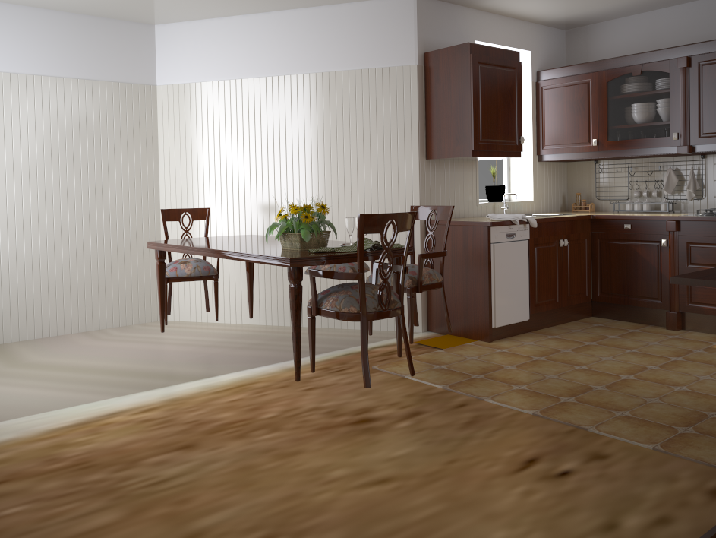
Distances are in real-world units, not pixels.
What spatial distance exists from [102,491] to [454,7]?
4074 millimetres

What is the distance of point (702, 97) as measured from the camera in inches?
182

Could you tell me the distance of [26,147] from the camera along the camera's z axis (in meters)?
4.86

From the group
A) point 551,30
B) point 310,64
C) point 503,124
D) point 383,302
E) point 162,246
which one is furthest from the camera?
point 551,30

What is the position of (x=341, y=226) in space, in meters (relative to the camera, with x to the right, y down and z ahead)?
(-0.13, -0.32, 5.07)

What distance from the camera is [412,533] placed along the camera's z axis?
6.96 feet

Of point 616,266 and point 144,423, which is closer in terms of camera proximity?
point 144,423

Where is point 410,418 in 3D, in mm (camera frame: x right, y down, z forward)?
(240, 679, 3148)

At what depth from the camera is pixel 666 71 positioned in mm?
4783

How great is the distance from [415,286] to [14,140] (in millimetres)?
3188

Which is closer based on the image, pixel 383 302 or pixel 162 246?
pixel 383 302

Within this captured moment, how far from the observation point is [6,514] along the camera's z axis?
7.58ft

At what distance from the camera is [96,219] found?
5234mm

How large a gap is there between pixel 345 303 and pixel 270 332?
2230 millimetres

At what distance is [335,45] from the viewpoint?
4.93m

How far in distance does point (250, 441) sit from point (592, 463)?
4.50 feet

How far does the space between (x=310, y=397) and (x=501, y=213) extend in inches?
105

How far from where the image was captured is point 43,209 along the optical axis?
16.4ft

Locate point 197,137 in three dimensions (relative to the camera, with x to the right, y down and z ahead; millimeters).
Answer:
(-1300, -1067, 5372)

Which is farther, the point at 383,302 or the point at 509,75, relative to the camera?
the point at 509,75

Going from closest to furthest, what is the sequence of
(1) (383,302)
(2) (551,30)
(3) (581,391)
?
(1) (383,302)
(3) (581,391)
(2) (551,30)

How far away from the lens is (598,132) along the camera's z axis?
5.25 meters

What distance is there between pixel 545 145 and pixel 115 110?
355cm
